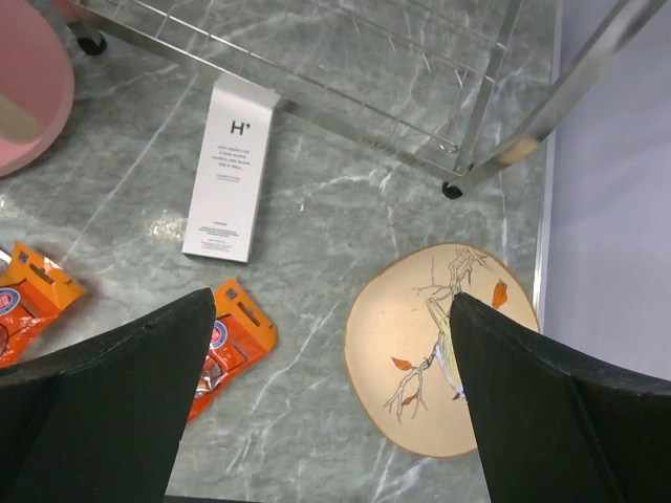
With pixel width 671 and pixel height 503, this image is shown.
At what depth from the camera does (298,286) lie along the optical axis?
0.40m

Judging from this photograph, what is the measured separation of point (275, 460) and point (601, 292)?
363 millimetres

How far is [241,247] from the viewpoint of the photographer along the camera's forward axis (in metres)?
0.36

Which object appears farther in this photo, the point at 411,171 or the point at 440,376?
the point at 411,171

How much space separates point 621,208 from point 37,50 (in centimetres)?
56.3

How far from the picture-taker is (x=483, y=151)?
17.88 inches

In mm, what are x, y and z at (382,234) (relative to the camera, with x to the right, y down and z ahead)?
(40, -15, 424)

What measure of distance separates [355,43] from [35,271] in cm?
37.7

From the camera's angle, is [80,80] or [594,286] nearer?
[80,80]

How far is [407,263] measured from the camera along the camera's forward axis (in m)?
0.40

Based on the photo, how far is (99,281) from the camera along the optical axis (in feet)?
1.22

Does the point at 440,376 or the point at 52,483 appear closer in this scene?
the point at 52,483

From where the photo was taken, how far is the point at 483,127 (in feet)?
1.50

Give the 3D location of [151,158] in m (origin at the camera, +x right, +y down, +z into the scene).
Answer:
(-0.183, -0.086, 0.391)

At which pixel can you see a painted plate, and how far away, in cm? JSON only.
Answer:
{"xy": [435, 346], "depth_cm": 41.0}

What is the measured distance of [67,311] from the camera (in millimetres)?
365

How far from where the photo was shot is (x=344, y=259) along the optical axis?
41.4cm

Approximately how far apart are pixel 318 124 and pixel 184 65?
14.3cm
